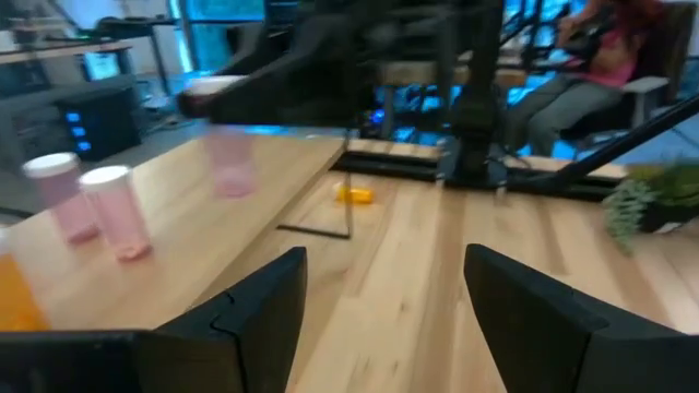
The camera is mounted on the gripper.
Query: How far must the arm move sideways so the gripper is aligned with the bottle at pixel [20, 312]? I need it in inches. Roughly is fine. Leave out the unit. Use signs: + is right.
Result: -6
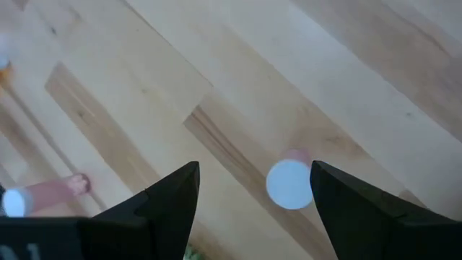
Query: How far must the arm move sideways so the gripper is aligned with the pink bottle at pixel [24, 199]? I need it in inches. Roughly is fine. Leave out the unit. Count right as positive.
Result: -7
